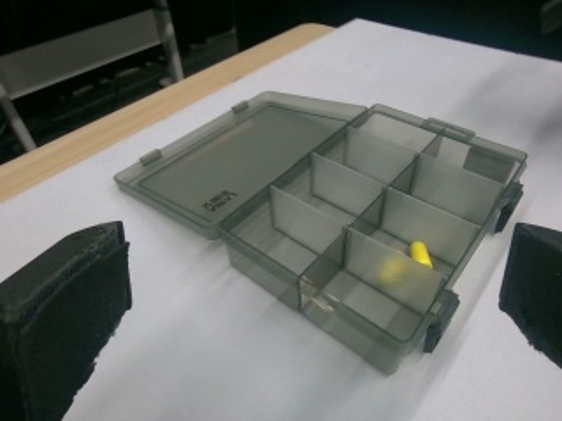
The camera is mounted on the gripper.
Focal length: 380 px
Question: distance camera the spot at (317, 213)
A. 136 mm B. 242 mm
Answer: B

Question: Please report the distance between the lens and the box at (366, 218).
A. 364 mm B. 248 mm
Answer: B

Question: Estimate how far from the lens the spot at (482, 30) is.
A. 359 mm B. 94 mm C. 702 mm D. 184 mm
Answer: C

Question: The spot at (2, 274) or the spot at (62, 385), which one's closer?
A. the spot at (2, 274) B. the spot at (62, 385)
Answer: B

Question: Of the spot at (9, 176) and the spot at (494, 348), which is a longer way from the camera?
A. the spot at (9, 176) B. the spot at (494, 348)
Answer: A

Question: Could you work out the distance between the box at (366, 218) and the spot at (283, 379)?
A. 214 mm B. 57 mm C. 110 mm D. 29 mm
Answer: C

Question: Camera distance of the spot at (283, 379)?
A. 395 mm B. 205 mm C. 761 mm D. 1467 mm
Answer: B

Question: How distant is the spot at (9, 176) from the spot at (494, 348)?
A. 434 mm B. 253 mm C. 743 mm
Answer: A

